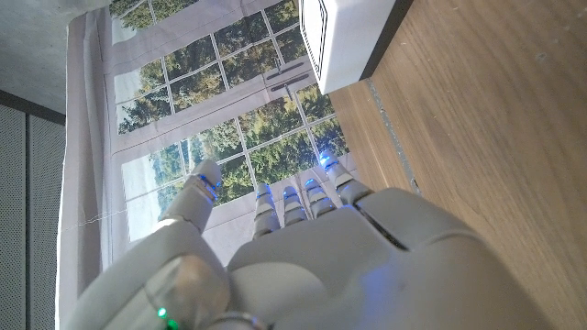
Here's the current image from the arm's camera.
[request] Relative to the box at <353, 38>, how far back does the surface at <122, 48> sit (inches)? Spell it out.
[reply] Twenty-two inches
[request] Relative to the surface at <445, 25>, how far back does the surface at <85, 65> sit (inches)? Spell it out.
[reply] Twenty-three inches
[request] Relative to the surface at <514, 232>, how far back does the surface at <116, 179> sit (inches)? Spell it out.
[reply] Nineteen inches
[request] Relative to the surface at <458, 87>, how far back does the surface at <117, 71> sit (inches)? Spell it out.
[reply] Twenty-three inches
